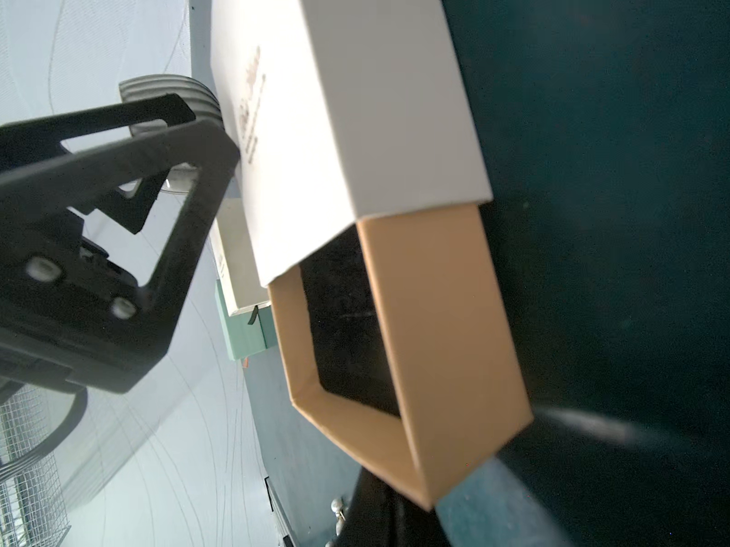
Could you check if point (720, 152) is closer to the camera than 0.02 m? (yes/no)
no
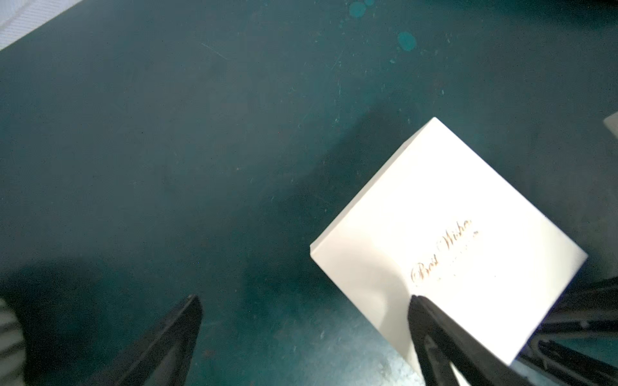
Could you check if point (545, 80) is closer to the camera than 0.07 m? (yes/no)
no
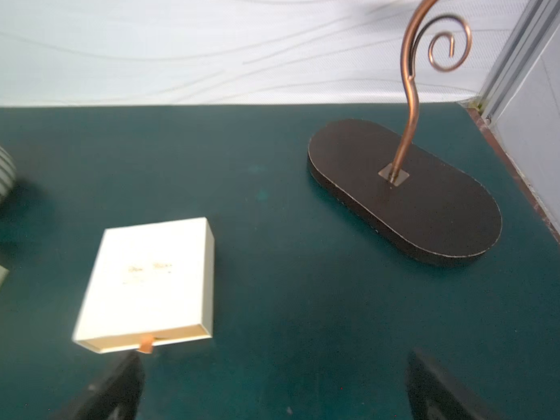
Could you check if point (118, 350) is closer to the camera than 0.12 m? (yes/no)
no
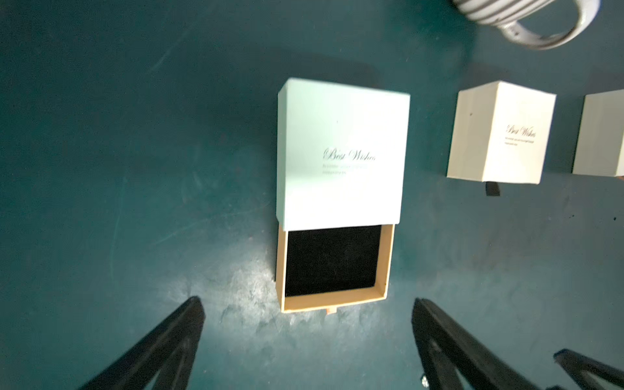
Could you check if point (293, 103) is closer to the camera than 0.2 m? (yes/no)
yes
